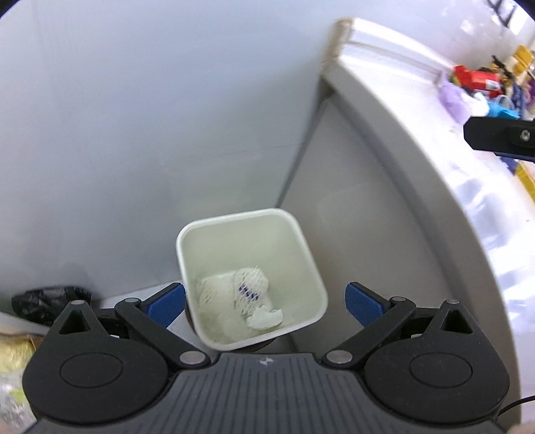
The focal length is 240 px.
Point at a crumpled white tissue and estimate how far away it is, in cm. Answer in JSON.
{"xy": [265, 319], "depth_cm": 52.0}
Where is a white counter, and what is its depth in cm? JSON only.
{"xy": [435, 167], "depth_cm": 17.1}
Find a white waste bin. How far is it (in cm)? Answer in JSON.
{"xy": [268, 234], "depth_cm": 47.7}
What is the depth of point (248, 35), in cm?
19.6
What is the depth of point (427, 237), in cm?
20.8
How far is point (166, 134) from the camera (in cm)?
26.9
